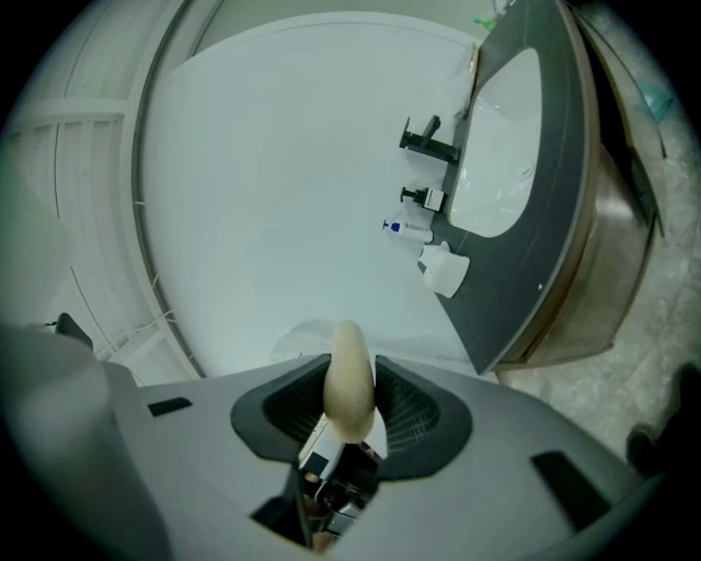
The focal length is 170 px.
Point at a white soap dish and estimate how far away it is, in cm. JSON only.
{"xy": [443, 270], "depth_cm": 30.9}
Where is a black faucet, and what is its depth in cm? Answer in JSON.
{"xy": [426, 136], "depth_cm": 36.5}
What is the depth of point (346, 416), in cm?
7.7
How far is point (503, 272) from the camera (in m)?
0.202
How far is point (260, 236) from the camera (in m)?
0.680
